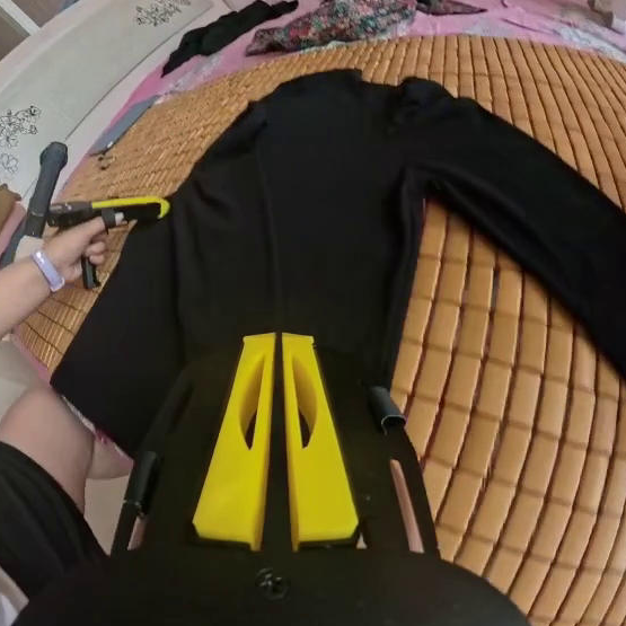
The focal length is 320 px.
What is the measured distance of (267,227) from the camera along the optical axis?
0.324 m

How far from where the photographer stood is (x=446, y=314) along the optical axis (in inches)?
8.88

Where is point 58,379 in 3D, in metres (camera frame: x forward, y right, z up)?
(0.335, -0.344, -0.086)

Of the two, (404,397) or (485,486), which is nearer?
(485,486)

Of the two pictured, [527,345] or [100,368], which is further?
[100,368]

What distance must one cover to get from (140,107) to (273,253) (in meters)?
0.934

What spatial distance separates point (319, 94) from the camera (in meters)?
0.407

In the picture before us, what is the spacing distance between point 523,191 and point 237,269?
0.925 ft

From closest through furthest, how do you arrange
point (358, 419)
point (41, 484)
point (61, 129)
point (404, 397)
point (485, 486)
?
point (358, 419) → point (485, 486) → point (404, 397) → point (41, 484) → point (61, 129)

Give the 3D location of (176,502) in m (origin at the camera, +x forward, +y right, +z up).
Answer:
(0.055, -0.028, -0.040)

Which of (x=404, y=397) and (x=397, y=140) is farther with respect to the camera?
(x=397, y=140)

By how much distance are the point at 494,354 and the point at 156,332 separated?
314 mm

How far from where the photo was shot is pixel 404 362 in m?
0.222

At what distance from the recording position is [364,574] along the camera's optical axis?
0.140ft

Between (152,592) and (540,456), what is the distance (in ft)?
0.715

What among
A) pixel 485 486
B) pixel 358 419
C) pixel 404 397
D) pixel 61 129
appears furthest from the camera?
pixel 61 129

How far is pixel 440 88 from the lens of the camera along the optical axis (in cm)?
31.2

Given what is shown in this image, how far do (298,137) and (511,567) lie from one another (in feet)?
1.548

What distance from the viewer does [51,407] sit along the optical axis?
1.143 ft

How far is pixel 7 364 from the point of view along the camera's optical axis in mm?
803

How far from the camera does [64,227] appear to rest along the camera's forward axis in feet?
1.037

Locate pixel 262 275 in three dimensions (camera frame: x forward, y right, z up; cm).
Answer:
(29.6, -4.8, 3.5)

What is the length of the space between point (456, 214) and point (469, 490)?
0.216 m
